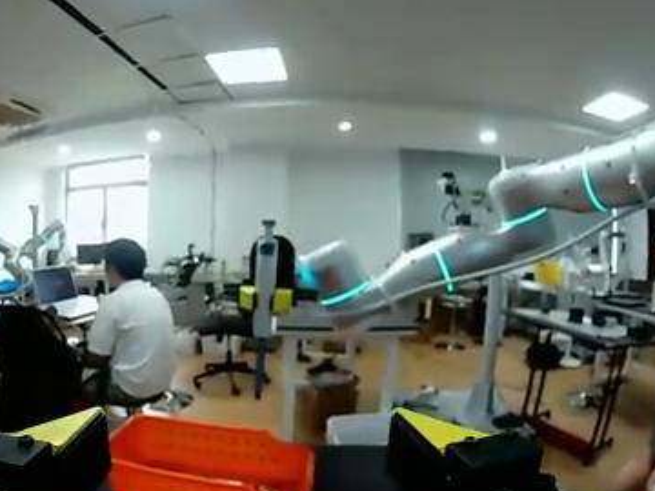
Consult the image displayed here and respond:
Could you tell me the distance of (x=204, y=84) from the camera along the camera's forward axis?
328.8 centimetres

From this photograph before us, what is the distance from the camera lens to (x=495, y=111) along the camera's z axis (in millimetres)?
3793

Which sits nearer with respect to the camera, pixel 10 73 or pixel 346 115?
pixel 10 73

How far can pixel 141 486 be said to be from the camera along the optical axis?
0.386m

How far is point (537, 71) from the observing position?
9.142 ft

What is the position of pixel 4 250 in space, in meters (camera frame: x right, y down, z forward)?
(-2.201, -0.010, 1.985)

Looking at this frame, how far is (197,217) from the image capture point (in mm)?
5179

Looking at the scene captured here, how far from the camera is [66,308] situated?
5.831ft

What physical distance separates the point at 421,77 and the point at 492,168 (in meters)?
2.847

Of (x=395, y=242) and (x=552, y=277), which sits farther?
(x=395, y=242)

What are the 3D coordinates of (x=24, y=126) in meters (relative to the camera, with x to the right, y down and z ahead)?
(-3.479, -1.536, 3.389)

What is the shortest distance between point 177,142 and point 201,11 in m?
2.966

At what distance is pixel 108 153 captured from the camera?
4899mm

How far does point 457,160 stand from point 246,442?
5.609m

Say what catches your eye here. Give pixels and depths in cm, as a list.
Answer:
- orange tray (210, 468): 52.2 cm

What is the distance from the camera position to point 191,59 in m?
2.731

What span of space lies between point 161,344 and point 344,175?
4.089m

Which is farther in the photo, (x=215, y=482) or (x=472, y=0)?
(x=472, y=0)
